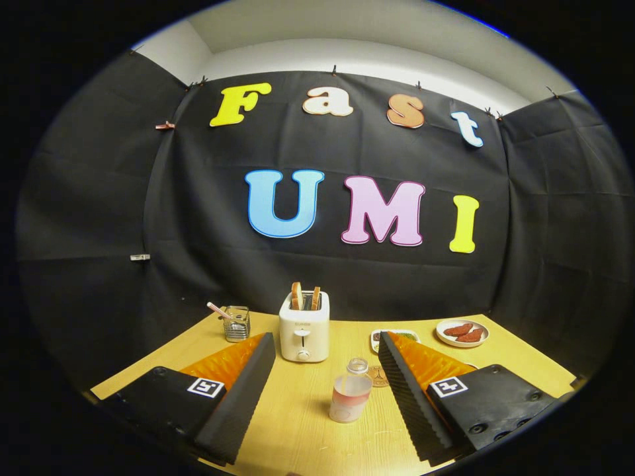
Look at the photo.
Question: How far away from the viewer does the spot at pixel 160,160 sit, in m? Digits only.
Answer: 0.78

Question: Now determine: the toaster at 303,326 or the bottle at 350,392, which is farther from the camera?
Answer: toaster

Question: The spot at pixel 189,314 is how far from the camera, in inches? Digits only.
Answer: 31

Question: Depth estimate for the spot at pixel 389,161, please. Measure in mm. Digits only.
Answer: 854

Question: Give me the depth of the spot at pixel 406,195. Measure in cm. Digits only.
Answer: 84

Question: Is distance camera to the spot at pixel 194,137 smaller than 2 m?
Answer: yes

